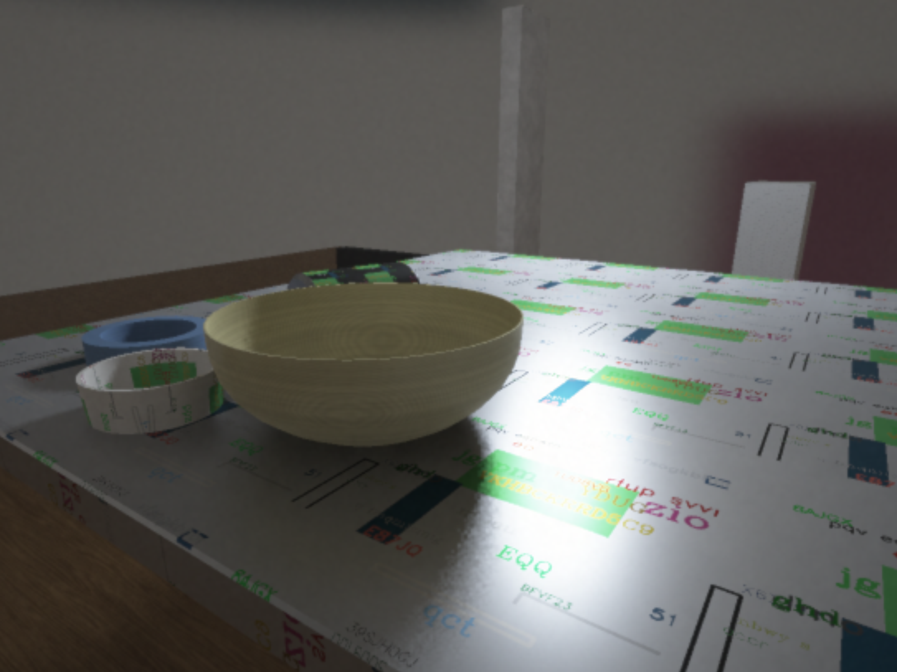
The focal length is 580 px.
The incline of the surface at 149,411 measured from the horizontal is 85°.
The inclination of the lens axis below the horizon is 16°.
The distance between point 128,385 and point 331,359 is 14.7 cm.
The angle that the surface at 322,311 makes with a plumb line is 10°.
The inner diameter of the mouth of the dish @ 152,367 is 8.4 cm.
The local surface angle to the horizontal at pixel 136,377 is 85°.
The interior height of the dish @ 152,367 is 2.7 cm.
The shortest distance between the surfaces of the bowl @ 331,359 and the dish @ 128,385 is 1.5 cm.
